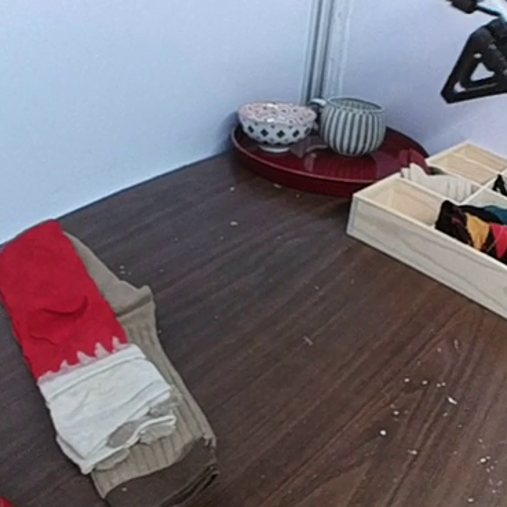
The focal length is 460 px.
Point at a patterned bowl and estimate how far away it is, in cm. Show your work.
Position in the image: (277, 126)
Edge pixels: (241, 127), (312, 127)
Apparent size = 312 - 241 = 71 px
Actual size ≈ 10.1 cm
Depth = focal length × actual size / apparent size = 460 × 10.1 / 71 = 65.4 cm
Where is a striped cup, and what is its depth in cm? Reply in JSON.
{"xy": [353, 124], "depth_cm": 63.0}
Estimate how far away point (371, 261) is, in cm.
47.2
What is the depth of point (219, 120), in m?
0.645
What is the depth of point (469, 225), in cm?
42.6
